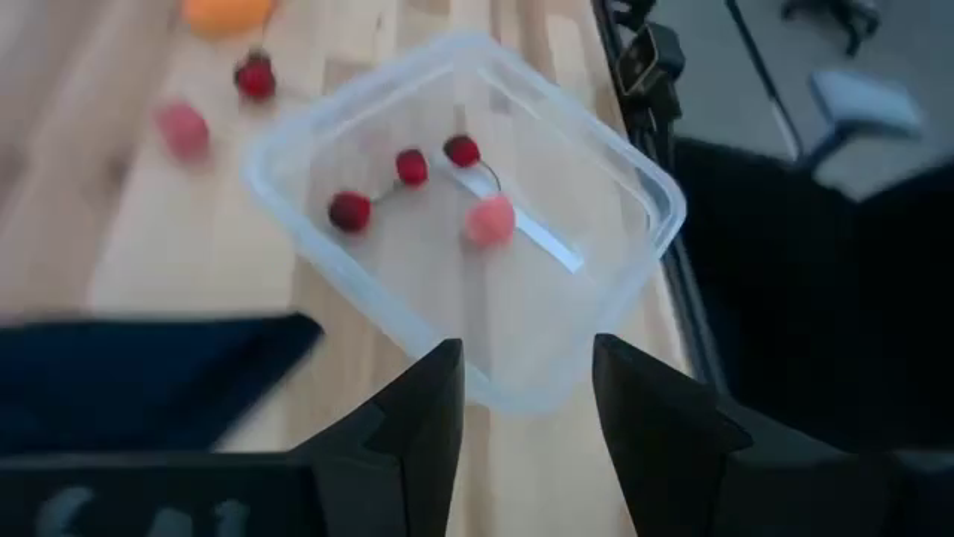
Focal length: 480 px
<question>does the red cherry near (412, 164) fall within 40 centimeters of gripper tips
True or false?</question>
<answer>True.</answer>
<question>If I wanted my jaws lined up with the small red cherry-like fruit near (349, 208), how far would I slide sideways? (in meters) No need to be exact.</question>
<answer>Left: 0.08 meters.</answer>
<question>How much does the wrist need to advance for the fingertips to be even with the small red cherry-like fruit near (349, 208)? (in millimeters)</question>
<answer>155 millimeters.</answer>
